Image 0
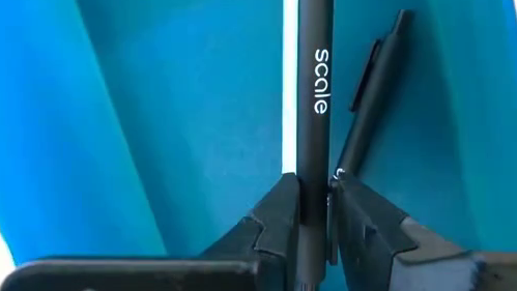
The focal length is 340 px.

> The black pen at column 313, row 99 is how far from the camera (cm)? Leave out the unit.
9.3
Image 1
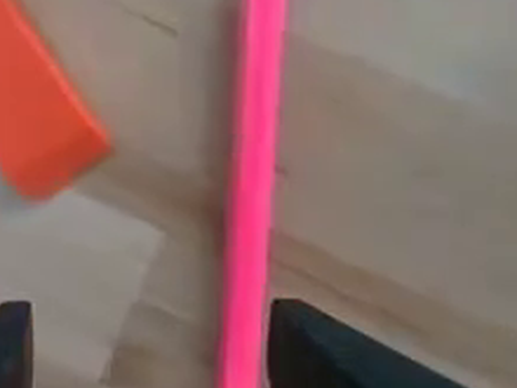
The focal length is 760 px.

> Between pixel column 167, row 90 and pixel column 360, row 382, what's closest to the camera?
pixel column 360, row 382
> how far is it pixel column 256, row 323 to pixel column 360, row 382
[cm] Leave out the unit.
6.7
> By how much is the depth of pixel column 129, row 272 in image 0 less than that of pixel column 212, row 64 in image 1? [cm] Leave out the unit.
10.9
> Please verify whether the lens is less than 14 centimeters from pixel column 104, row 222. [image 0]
no
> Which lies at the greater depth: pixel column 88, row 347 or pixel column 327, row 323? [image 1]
pixel column 88, row 347
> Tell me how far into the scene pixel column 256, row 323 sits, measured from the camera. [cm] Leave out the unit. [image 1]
15.0
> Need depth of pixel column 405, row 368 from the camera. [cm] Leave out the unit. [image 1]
8.9
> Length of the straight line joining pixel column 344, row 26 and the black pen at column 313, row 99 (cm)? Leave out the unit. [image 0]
5.6
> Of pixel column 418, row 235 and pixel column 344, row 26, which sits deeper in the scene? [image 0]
pixel column 344, row 26
